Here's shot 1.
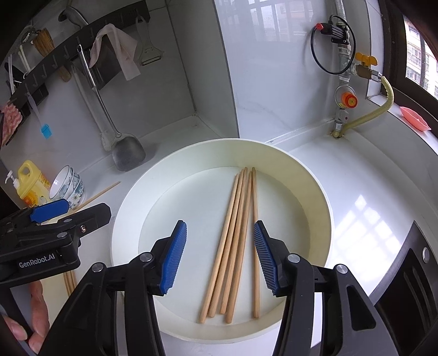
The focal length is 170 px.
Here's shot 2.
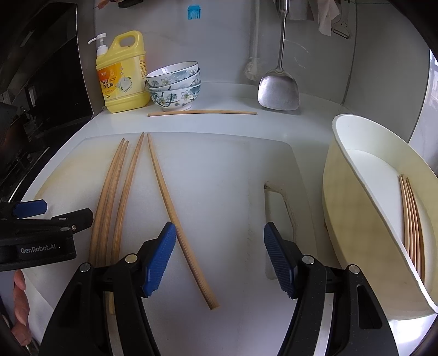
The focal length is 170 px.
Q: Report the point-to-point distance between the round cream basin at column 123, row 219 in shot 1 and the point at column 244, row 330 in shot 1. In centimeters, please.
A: 22.3 cm
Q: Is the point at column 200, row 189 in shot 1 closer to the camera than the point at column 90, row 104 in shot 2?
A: yes
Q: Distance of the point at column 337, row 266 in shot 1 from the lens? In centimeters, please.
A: 6.4 cm
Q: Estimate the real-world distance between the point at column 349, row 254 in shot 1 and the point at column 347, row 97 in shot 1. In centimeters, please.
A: 30.2 cm
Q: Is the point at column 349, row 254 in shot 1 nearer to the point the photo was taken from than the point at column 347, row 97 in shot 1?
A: yes
